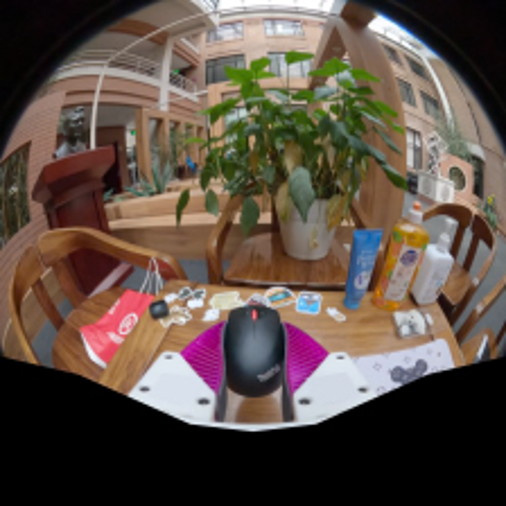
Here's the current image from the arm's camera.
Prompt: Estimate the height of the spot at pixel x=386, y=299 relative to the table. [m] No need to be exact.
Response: 0.03

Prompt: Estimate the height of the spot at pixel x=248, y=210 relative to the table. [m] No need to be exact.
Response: 0.08

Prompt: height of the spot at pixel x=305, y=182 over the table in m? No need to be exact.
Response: 0.19

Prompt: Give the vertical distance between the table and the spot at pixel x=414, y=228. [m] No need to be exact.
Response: 0.18

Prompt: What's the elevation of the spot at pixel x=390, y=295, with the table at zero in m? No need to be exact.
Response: 0.04

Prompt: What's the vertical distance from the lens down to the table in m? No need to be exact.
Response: 0.27

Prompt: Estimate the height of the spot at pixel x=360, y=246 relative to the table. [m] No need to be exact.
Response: 0.13

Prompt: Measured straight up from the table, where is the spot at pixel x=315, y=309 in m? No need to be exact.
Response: 0.00

